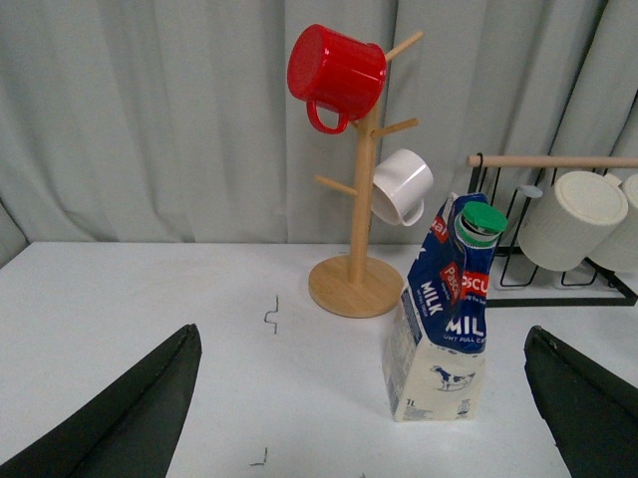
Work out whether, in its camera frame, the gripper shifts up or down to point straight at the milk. Down.
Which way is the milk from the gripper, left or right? Right.
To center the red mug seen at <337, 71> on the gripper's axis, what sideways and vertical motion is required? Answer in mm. Right: 8 mm; up: 28 mm.
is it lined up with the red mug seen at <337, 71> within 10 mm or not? No.
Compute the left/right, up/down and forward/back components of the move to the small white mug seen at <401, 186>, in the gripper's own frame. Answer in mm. Right: 87 mm; down: 102 mm; forward: 354 mm.
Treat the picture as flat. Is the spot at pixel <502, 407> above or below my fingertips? Below.
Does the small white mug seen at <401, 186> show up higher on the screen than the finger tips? Yes.
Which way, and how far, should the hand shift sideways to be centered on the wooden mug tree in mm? Right: 41 mm.
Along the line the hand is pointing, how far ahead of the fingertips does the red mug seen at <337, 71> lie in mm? 299 mm.
